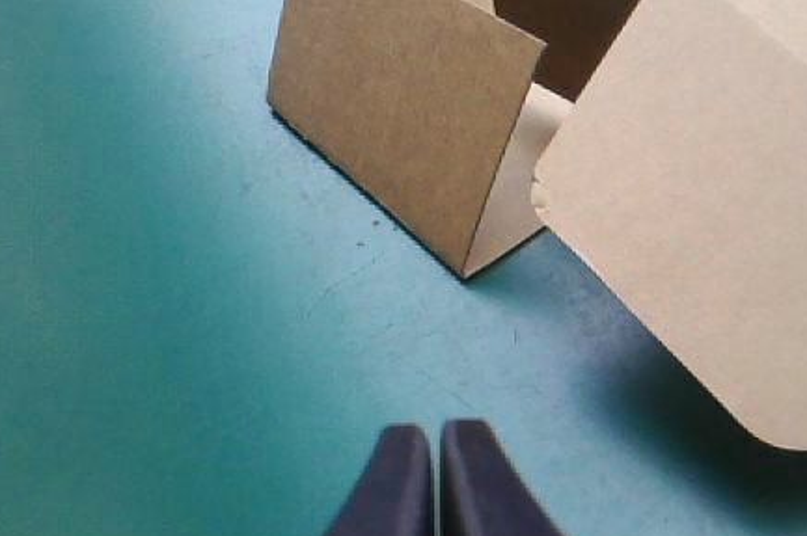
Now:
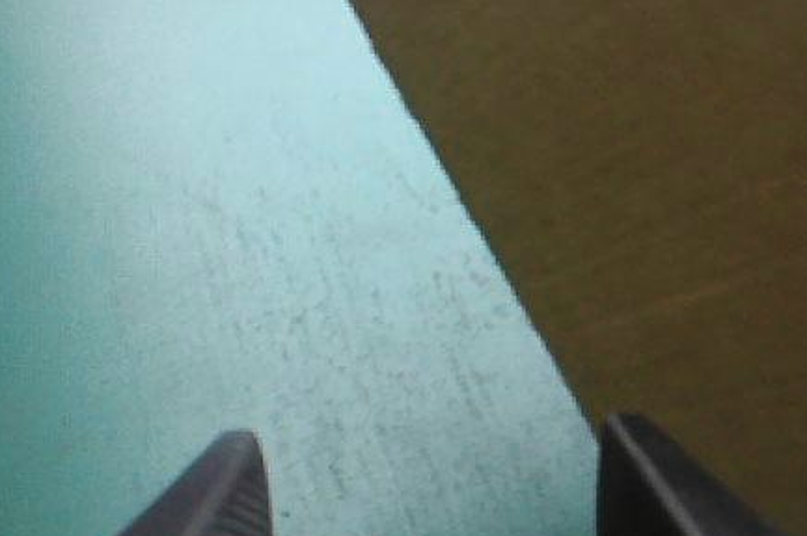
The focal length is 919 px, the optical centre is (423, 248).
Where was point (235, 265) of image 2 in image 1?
hidden
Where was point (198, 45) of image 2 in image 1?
out of view
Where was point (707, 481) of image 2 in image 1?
on the gripper
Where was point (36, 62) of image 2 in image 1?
out of view
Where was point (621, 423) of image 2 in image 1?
on the gripper
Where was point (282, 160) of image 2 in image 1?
out of view
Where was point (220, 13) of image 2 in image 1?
out of view
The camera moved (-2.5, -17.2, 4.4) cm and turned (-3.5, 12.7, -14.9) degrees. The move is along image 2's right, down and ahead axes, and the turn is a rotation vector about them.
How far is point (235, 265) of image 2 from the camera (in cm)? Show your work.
In image 1: hidden, so can't triangulate
Depth by eye ~ 44.6 cm
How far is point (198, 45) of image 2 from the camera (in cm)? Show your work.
In image 1: out of view, so can't triangulate
Depth by eye ~ 55.2 cm
